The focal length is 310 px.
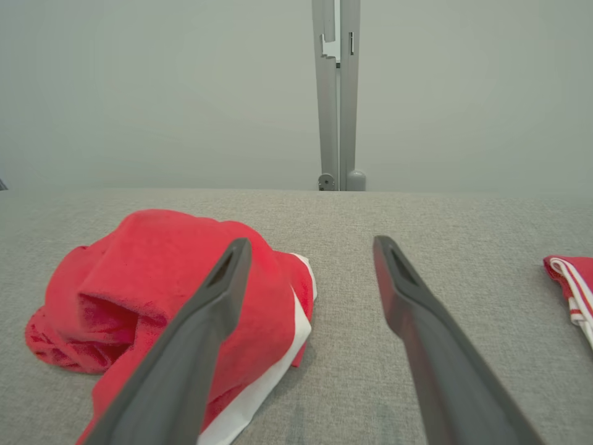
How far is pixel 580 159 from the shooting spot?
1.822ft

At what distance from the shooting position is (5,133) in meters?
0.765

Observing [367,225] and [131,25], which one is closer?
[367,225]

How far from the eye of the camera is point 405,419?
170 millimetres

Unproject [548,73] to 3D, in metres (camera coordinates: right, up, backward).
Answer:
(0.422, 0.250, -0.486)

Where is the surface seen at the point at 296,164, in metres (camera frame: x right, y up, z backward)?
(0.001, 0.128, -0.674)

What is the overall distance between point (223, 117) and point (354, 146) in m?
0.280

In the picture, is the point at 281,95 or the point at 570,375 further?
the point at 281,95

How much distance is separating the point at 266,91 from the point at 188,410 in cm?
60.4

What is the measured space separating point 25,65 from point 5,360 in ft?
2.352

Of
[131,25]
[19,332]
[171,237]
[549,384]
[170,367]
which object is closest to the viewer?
[170,367]

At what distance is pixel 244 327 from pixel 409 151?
56.5cm

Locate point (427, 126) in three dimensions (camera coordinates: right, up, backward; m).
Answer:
(0.252, 0.184, -0.578)

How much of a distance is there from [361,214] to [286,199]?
9.5 centimetres

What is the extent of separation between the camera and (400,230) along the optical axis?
11.93 inches

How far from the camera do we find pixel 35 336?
0.196 m

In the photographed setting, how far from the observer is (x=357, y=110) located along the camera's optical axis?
0.586m

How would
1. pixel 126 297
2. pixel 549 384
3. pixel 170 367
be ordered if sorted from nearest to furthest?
1. pixel 170 367
2. pixel 126 297
3. pixel 549 384

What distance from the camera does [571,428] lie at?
0.158 m

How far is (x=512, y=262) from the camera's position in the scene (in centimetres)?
25.5

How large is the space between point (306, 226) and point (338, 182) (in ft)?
1.288

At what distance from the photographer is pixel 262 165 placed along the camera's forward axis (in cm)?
68.8
